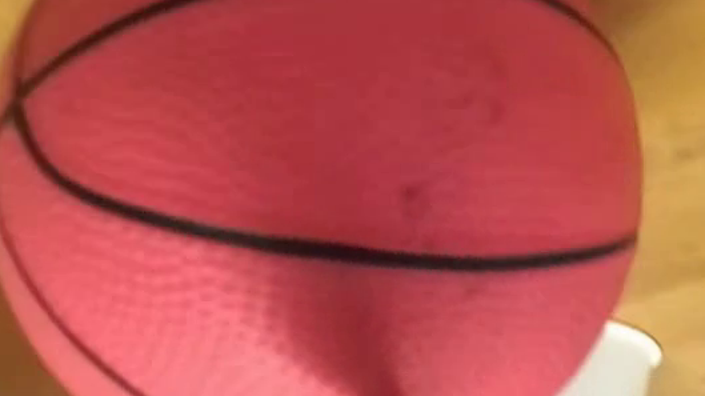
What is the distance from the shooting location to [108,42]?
0.481 ft

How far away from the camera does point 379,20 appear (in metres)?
0.14

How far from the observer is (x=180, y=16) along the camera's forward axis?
145mm

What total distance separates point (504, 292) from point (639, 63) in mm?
105

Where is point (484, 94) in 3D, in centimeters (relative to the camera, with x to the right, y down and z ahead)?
(2.0, -1.5, 14.6)

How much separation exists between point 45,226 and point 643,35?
13.7 centimetres

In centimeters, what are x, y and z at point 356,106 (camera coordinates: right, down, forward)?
(0.1, -1.3, 14.1)

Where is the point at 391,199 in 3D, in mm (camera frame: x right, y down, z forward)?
(6, 0, 140)

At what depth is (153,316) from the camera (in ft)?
0.47

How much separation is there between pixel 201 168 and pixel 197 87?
1.1 cm

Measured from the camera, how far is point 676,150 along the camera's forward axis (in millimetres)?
260

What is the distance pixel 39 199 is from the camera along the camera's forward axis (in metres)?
0.15

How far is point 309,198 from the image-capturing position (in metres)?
0.14

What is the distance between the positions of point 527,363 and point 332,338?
35 millimetres

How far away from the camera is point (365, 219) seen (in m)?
0.14

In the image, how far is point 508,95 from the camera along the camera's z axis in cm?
14.7

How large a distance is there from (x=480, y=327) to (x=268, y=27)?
0.05 metres
